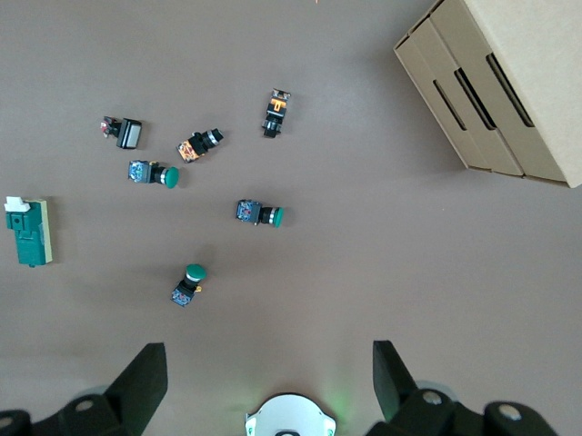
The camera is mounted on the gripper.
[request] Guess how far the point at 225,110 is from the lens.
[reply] 60.6 cm
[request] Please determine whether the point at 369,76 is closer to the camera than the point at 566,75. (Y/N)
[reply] N
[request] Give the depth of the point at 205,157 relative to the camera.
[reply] 62.5 cm
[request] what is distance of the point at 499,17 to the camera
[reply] 33.4 cm
